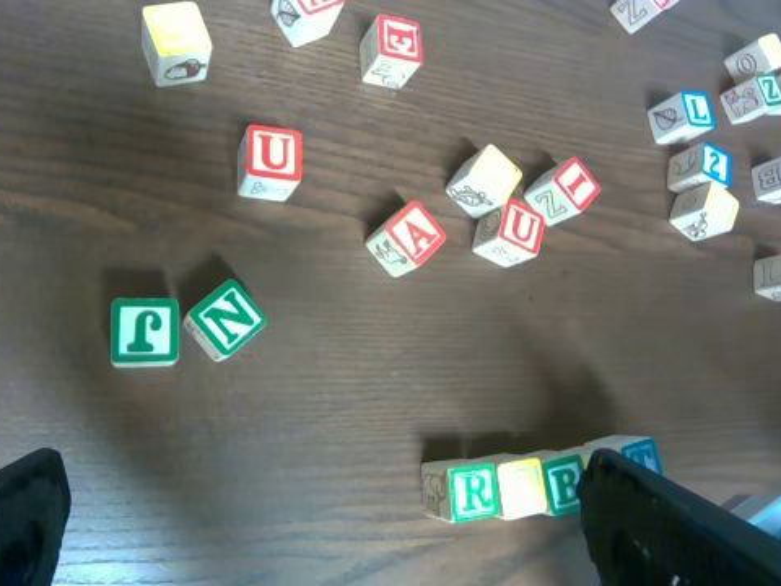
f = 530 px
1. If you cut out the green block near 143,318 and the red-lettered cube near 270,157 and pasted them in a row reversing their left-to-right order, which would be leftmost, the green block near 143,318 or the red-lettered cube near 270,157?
the red-lettered cube
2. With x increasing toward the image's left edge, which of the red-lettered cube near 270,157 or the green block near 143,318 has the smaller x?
the red-lettered cube
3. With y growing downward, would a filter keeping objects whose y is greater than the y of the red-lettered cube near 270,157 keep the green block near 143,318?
yes
